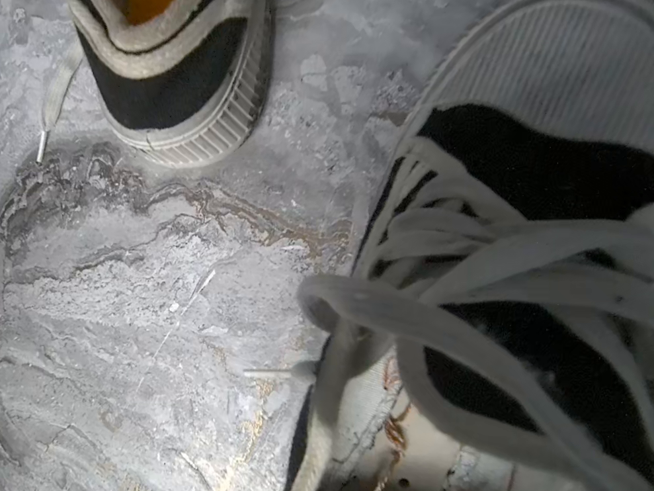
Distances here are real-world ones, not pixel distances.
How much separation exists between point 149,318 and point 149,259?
30mm

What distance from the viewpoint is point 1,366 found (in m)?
0.24

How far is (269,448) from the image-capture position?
0.711 ft

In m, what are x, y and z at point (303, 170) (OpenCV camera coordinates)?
(-0.013, -0.033, 0.219)

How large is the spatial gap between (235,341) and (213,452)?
0.06m

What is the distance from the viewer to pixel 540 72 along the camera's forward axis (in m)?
0.17

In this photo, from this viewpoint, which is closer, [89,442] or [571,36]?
[571,36]

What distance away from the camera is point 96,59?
0.530 ft

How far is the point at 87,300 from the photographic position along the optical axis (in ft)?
0.76

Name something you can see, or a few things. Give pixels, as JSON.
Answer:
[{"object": "black-and-white shoe", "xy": [558, 209]}]

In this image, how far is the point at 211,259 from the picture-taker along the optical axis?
22.3 cm

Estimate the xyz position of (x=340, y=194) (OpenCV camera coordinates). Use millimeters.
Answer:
(4, -21, 217)

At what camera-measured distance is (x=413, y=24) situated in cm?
21.5

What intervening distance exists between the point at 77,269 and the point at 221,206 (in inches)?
3.76

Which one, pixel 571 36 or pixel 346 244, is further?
pixel 346 244

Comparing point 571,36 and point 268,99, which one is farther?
point 268,99

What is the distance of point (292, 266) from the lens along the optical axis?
0.716ft

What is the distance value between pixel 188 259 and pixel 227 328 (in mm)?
39
